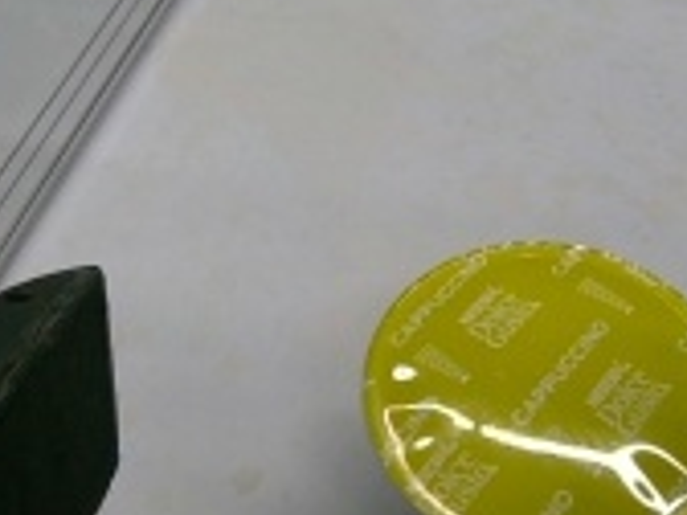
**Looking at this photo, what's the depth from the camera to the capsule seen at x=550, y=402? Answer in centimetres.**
The capsule seen at x=550, y=402 sits about 13 cm away.

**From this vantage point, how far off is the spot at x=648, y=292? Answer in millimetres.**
That's 136 mm.

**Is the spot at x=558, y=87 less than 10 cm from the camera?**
No.

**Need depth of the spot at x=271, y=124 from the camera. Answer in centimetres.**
Depth: 22 cm.

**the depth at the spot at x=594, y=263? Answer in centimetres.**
14 cm.

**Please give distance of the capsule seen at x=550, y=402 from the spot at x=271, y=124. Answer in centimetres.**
Just about 12 cm.

